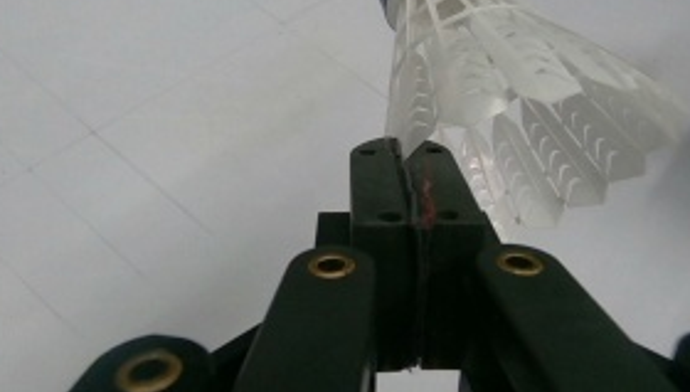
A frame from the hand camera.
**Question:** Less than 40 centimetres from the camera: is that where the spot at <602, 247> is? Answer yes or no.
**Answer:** yes

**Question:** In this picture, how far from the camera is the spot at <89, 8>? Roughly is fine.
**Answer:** 28 centimetres

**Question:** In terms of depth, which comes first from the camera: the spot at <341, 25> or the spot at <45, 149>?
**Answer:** the spot at <45, 149>

